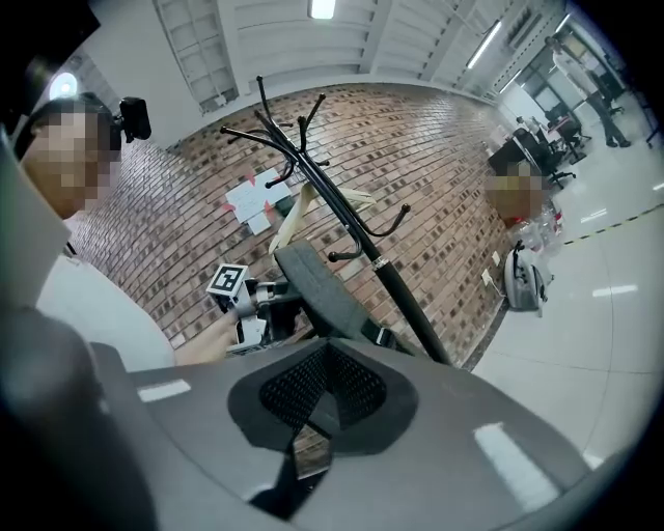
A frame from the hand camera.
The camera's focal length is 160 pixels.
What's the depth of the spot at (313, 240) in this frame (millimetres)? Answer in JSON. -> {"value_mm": 701}
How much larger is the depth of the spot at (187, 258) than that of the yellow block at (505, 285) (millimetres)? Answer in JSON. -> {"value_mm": null}
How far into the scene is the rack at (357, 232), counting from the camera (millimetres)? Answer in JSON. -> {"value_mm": 374}
